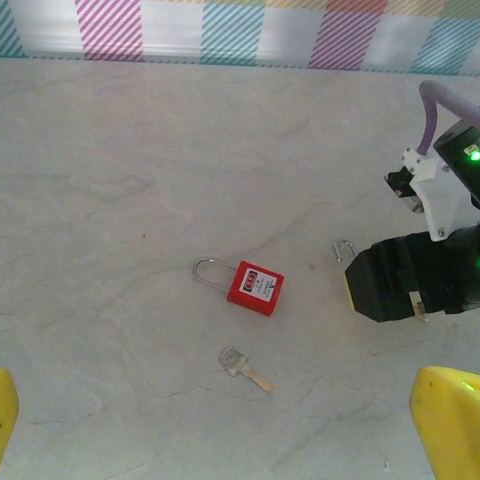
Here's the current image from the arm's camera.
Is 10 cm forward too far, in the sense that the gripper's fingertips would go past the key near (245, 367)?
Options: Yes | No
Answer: No
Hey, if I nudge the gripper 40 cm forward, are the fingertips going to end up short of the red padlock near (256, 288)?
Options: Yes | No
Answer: No
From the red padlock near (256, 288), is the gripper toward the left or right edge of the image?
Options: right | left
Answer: left
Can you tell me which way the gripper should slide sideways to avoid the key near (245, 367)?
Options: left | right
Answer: left
